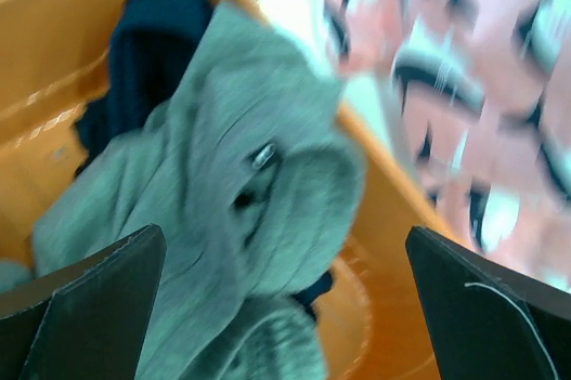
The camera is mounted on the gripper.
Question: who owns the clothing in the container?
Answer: can't tell from the photo

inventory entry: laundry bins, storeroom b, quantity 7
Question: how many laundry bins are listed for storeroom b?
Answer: 7 bins

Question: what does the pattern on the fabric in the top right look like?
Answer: it has blurry dark and pale shapes scattered over a pinkish background.

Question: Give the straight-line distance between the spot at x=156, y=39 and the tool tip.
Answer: 7.8 inches.

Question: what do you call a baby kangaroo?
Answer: a joey

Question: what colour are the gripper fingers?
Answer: black

